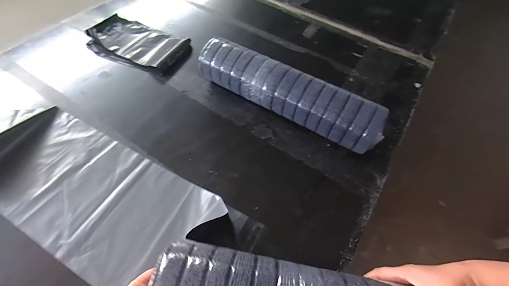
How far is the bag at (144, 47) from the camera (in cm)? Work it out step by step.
Endpoints: (87, 28), (179, 59)
Physical size ≈ 33.9 cm
Apparent size = √((179 - 87)² + (59 - 28)²) = 97 px
Focal length ≈ 240 px
Depth = focal length × physical size / apparent size = 240 × 33.9 / 97 = 83.9 cm
